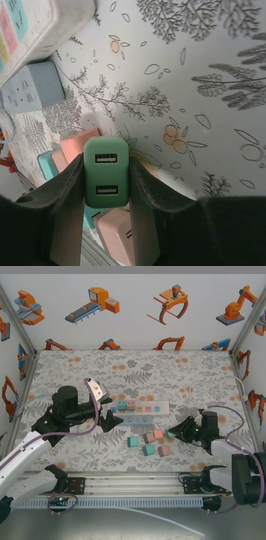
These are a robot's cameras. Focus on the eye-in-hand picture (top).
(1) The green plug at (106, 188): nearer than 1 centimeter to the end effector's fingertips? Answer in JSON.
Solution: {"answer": false}
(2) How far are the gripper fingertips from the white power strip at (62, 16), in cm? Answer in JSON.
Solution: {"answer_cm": 9.2}
